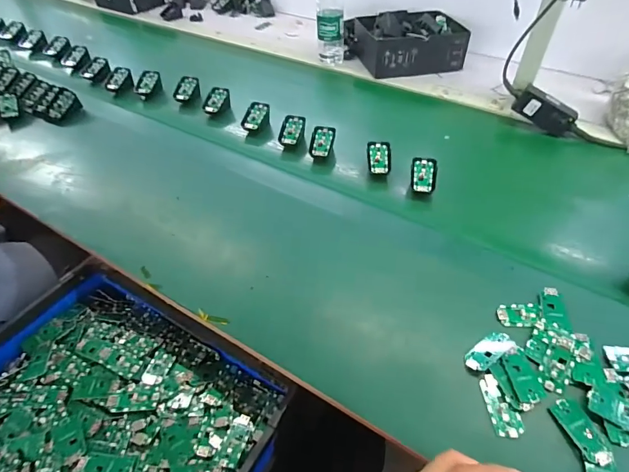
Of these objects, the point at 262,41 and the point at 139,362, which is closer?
the point at 139,362

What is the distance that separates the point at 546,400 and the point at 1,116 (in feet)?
3.65

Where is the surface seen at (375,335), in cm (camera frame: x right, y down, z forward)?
(8.1, 13.0, 48.1)

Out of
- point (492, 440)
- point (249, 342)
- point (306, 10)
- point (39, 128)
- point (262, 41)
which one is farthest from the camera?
point (306, 10)

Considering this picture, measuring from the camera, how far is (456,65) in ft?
3.02

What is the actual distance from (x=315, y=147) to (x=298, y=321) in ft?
1.14

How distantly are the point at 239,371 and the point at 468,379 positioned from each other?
1.063 feet

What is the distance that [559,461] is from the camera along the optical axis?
0.36 m

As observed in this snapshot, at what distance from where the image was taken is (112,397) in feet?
1.70

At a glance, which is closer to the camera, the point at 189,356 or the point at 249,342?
the point at 249,342

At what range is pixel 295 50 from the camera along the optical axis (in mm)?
1092

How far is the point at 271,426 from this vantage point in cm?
46.3

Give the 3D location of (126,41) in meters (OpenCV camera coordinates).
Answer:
(-0.712, -0.739, 1.459)

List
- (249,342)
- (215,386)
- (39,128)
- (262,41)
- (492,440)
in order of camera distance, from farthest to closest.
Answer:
(262,41) → (39,128) → (215,386) → (249,342) → (492,440)

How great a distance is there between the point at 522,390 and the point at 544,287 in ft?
0.52

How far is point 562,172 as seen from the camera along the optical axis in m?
0.78

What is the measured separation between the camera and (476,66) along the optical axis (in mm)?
940

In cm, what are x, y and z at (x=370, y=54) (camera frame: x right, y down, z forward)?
(13.7, -43.6, 88.7)

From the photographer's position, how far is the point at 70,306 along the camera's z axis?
64.7 centimetres

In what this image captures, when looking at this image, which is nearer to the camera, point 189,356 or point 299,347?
point 299,347

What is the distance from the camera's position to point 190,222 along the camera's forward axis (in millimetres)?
612

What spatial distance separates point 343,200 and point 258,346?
328 mm

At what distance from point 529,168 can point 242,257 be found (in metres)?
0.65
